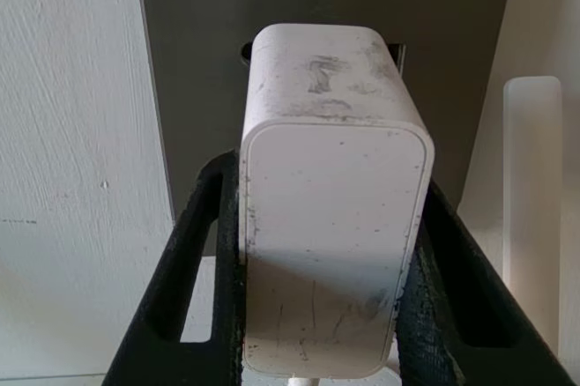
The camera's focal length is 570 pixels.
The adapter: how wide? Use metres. Around 0.030 metres, I'd say.
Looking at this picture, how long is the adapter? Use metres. Estimated 0.072 metres.
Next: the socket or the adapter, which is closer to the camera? That would be the adapter.
